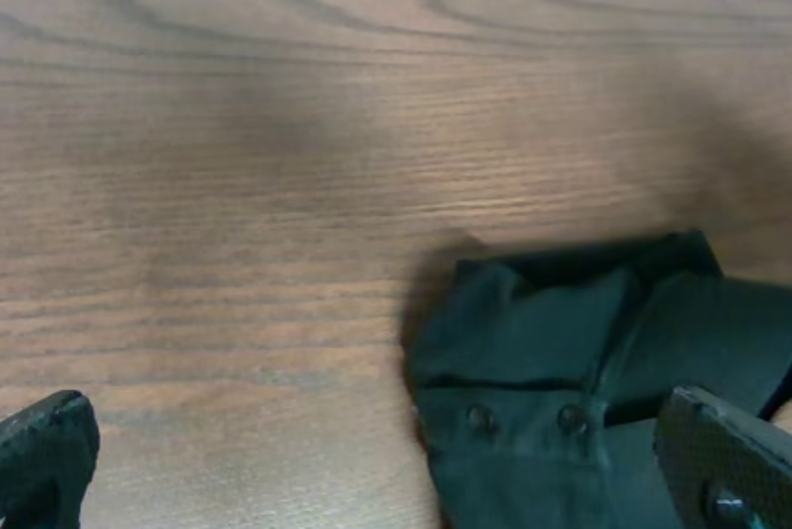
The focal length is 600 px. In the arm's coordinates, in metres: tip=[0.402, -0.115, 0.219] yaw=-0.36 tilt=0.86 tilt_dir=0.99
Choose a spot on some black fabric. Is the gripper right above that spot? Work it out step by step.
Black fabric: at (567, 334)
Going straight down, the gripper lands at: (266, 437)
Error right in the image ≈ 0.152 m
Error up in the image ≈ 0.053 m
Image right, in the arm's axes = (cos(yaw), sin(yaw)) = (cos(-0.36), sin(-0.36)) = (0.936, -0.352)
Image up, in the arm's axes = (-sin(yaw), cos(yaw)) = (0.352, 0.936)
Move = error right × image right + error up × image up = 0.152 × (0.936, -0.352) + 0.053 × (0.352, 0.936) = (0.161, -0.004) m
Goal = tip + move = (0.402, -0.115) + (0.161, -0.004) = (0.563, -0.119) m
Distance to move = √(0.161² + (-0.004)²) = 0.161 m
Lined up (within 0.02 m)? 0.161 ≥ 0.02, so no
